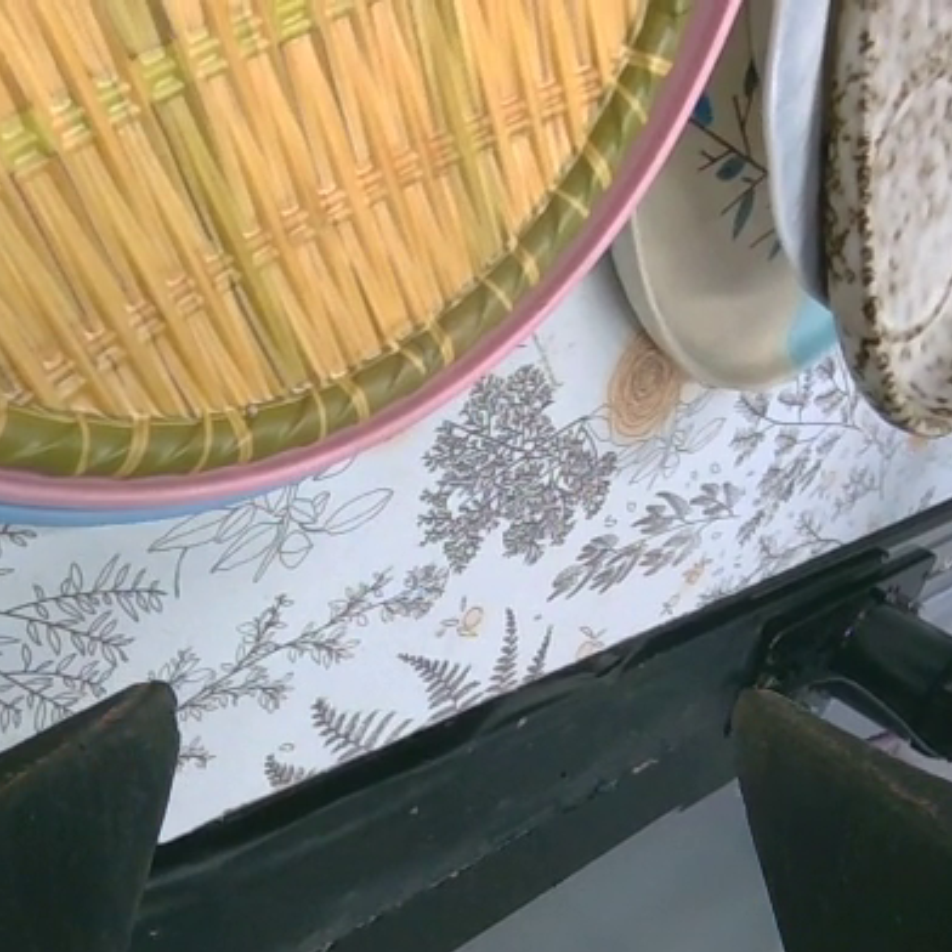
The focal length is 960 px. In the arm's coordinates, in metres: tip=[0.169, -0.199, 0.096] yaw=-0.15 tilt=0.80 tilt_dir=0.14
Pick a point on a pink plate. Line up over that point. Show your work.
Pink plate: at (207, 491)
Going straight down, the gripper lands at: (180, 502)
Gap right in the image: about -0.010 m (measured in the arm's xy plane; from this camera angle, the point appears right of the landing spot)
Gap up in the image: about 0.022 m
Image right, in the arm's axes = (cos(yaw), sin(yaw)) = (cos(-0.15), sin(-0.15)) = (0.989, -0.149)
Image up, in the arm's axes = (-sin(yaw), cos(yaw)) = (0.149, 0.989)
Move = gap right * image right + gap up * image up = -0.010 * (0.989, -0.149) + 0.022 * (0.149, 0.989) = (-0.007, 0.023) m
Goal = tip + move = (0.169, -0.199) + (-0.007, 0.023) = (0.162, -0.176) m
Length of the move = sqrt((-0.007)^2 + 0.023^2) = 0.024 m
Lined up to begin with (within 0.02 m)? 0.024 >= 0.02, so no
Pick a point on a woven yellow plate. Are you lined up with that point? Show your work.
Woven yellow plate: at (52, 236)
Going straight down, the gripper lands at: (180, 502)
Gap right in the image: about -0.022 m
Gap up in the image: about 0.064 m
Image right, in the arm's axes = (cos(yaw), sin(yaw)) = (cos(-0.15), sin(-0.15)) = (0.989, -0.149)
Image up, in the arm's axes = (-sin(yaw), cos(yaw)) = (0.149, 0.989)
Move = gap right * image right + gap up * image up = -0.022 * (0.989, -0.149) + 0.064 * (0.149, 0.989) = (-0.012, 0.067) m
Goal = tip + move = (0.169, -0.199) + (-0.012, 0.067) = (0.157, -0.132) m
Length of the move = sqrt((-0.012)^2 + 0.067^2) = 0.068 m
Lined up (within 0.02 m)? 0.068 >= 0.02, so no
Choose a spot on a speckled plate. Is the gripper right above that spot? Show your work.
Speckled plate: at (948, 103)
Going straight down, the gripper lands at: (180, 502)
Gap right in the image: about 0.202 m
Gap up in the image: about 0.056 m
Image right, in the arm's axes = (cos(yaw), sin(yaw)) = (cos(-0.15), sin(-0.15)) = (0.989, -0.149)
Image up, in the arm's axes = (-sin(yaw), cos(yaw)) = (0.149, 0.989)
Move = gap right * image right + gap up * image up = 0.202 * (0.989, -0.149) + 0.056 * (0.149, 0.989) = (0.208, 0.025) m
Goal = tip + move = (0.169, -0.199) + (0.208, 0.025) = (0.377, -0.174) m
Length of the move = sqrt(0.208^2 + 0.025^2) = 0.209 m
Lined up (within 0.02 m)? 0.209 >= 0.02, so no
